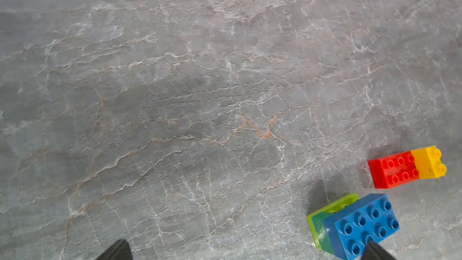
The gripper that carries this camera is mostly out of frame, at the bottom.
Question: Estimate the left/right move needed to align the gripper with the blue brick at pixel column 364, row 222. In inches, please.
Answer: right by 4.2 inches

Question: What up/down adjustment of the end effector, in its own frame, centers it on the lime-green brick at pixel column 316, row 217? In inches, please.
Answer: down by 3.5 inches

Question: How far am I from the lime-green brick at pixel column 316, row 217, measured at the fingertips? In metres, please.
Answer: 0.154 metres

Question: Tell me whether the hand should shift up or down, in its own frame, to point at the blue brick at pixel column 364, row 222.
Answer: down

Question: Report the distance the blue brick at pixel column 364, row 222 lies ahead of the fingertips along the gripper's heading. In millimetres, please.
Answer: 83 millimetres

